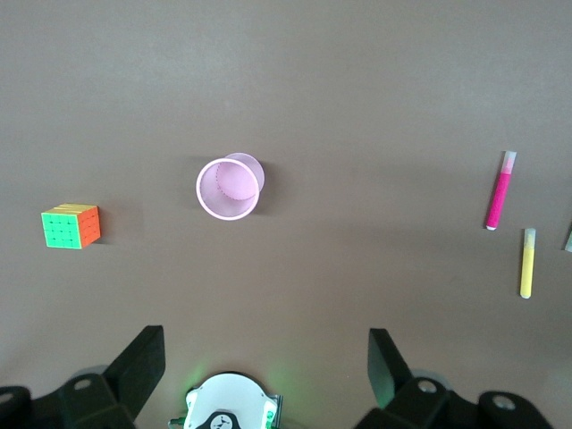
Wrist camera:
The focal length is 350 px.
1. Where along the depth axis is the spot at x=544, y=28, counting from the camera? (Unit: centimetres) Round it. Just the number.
50
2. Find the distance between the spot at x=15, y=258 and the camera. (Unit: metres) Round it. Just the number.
0.65
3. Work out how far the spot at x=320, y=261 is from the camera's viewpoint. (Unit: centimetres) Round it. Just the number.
62
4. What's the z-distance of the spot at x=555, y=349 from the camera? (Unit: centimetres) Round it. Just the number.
66
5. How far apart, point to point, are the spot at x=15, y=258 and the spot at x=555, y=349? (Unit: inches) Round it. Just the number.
41
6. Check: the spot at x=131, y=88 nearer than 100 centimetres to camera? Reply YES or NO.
YES
